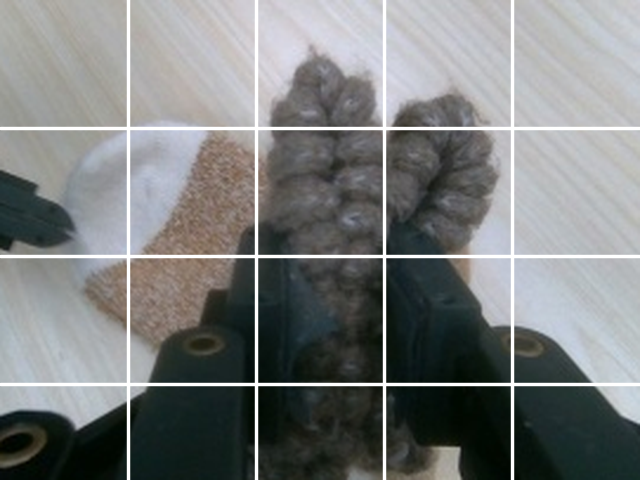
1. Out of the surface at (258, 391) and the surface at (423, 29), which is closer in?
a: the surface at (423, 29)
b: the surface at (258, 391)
b
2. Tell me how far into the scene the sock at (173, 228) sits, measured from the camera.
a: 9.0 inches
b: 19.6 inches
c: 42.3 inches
a
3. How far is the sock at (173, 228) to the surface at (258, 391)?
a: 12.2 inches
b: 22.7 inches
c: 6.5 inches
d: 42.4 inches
c
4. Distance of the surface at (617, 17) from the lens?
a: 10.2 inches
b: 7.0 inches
a
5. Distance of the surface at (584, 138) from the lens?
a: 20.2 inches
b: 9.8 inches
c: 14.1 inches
b
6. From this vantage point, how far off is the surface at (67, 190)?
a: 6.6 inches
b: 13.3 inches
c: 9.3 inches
c
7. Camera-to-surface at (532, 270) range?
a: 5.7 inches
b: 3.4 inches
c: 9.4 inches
c
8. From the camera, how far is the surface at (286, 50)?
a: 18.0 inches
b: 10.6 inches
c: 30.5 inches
b
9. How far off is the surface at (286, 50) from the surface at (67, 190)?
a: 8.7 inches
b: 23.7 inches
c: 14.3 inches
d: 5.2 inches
d
